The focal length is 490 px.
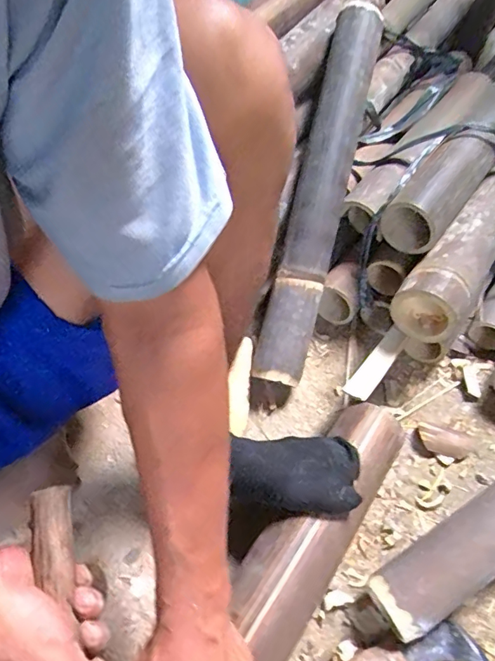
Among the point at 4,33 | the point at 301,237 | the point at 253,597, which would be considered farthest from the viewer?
the point at 301,237

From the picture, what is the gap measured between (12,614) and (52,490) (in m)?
0.086

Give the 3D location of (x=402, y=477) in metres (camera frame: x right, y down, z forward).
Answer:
(0.191, 0.181, 0.605)

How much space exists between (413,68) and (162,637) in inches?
36.96

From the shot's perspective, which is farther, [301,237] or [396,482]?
[301,237]

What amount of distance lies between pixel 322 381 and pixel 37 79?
0.563 m

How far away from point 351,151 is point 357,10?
7.29 inches

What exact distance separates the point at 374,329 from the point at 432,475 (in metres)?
0.224

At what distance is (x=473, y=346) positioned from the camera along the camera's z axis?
2.336ft

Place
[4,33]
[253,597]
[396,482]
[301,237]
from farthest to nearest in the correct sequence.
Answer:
[301,237] > [396,482] > [253,597] > [4,33]

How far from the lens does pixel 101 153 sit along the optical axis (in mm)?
223

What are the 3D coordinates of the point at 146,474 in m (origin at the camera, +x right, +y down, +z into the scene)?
(-0.073, 0.105, 0.356)

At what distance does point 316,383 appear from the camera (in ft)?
2.285

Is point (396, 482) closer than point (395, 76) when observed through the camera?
Yes

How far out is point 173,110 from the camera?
24.6 centimetres

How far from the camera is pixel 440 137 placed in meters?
0.668

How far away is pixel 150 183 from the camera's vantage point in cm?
24.8

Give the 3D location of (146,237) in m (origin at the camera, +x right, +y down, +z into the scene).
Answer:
(-0.053, -0.049, 0.260)

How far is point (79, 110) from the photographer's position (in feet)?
0.679

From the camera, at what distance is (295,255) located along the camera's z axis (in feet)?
2.183

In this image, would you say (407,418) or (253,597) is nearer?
(253,597)

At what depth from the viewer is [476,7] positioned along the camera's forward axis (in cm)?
133.2

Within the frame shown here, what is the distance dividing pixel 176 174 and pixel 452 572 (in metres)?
0.436
